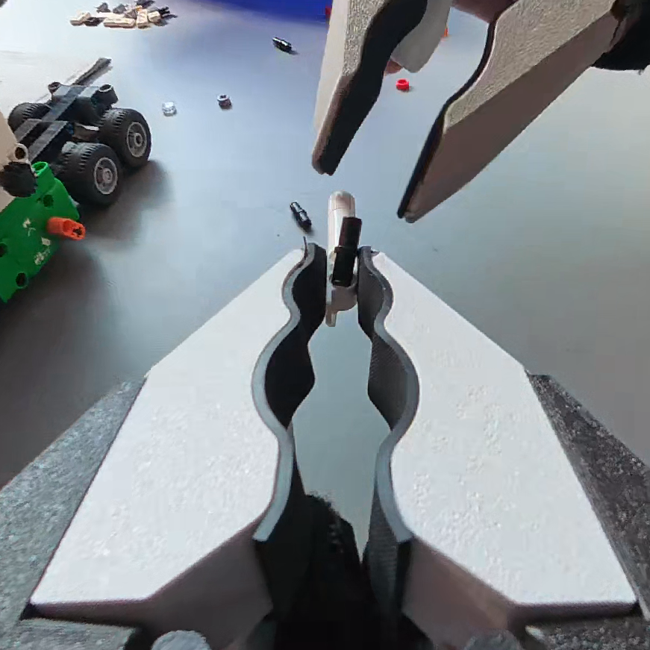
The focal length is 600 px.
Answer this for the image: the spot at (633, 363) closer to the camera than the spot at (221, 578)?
no

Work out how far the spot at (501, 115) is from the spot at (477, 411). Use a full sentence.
As the crow flies, the spot at (501, 115) to the spot at (477, 411) is 8.3 cm.

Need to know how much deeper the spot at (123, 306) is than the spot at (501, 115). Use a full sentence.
Along the optical axis, the spot at (123, 306) is offset behind the spot at (501, 115) by 11.9 cm.

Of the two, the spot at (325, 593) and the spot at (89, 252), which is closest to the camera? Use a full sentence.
Comparing the spot at (325, 593) and the spot at (89, 252), the smaller distance from the camera belongs to the spot at (325, 593).

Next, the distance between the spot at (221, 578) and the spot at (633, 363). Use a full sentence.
The Euclidean distance from the spot at (221, 578) to the spot at (633, 363) measures 18.7 cm.

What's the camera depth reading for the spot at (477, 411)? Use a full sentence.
As far as I can tell, the spot at (477, 411) is 8.9 cm from the camera.

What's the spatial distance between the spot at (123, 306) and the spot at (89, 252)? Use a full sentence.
The direct distance between the spot at (123, 306) and the spot at (89, 252) works out to 4.4 cm.

